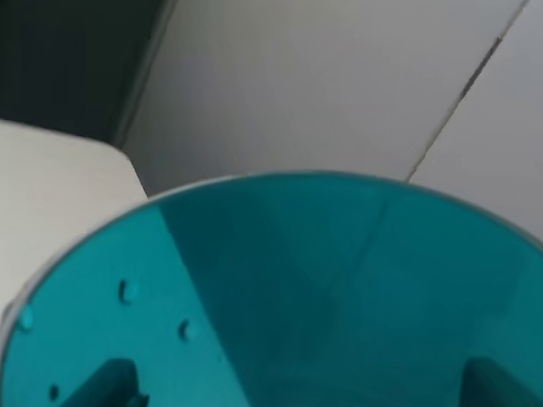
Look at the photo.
<question>Taking 30 centimetres as the threshold, is the point at column 318, row 126 beyond it from the camera?</question>
<answer>Yes</answer>
<question>Which is farther out, the point at column 3, row 205 or the point at column 300, row 98?</question>
<answer>The point at column 300, row 98</answer>
<question>Where along the depth axis is the point at column 6, row 162, counting from the camera?</question>
<answer>51.5 centimetres</answer>
<question>Work out how far the point at column 361, row 59 is from the camera's viewpoint.</question>
<answer>50.2 centimetres</answer>
<question>How far do you reckon the point at column 361, row 59 is from the point at column 235, row 126?</question>
<answer>17.6 centimetres</answer>
<question>How far back from the lens is the point at column 235, row 126?</question>
<answer>63.4 centimetres</answer>
<question>Tell me the distance between the camera and the point at column 248, row 59.</question>
<answer>61.8 centimetres</answer>
